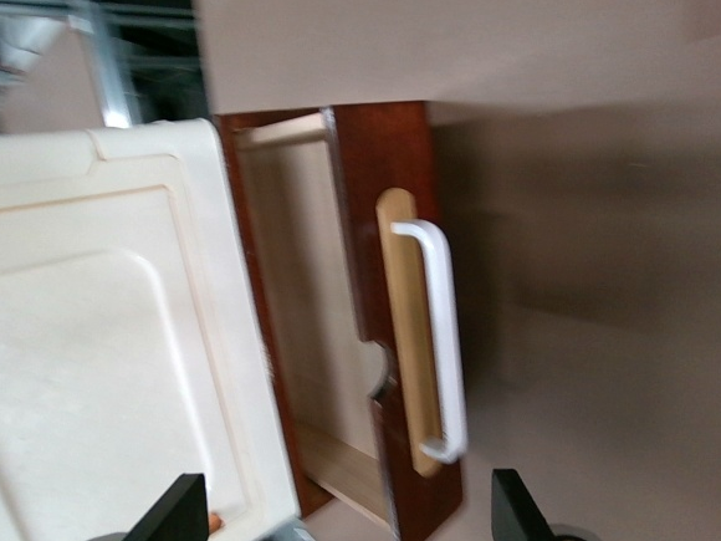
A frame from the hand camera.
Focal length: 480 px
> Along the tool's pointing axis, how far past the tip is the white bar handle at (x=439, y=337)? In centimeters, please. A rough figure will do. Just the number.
15
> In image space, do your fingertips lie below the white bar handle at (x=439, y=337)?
yes
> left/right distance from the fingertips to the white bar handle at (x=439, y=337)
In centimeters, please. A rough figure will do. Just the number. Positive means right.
5
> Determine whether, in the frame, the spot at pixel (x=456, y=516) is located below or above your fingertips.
below
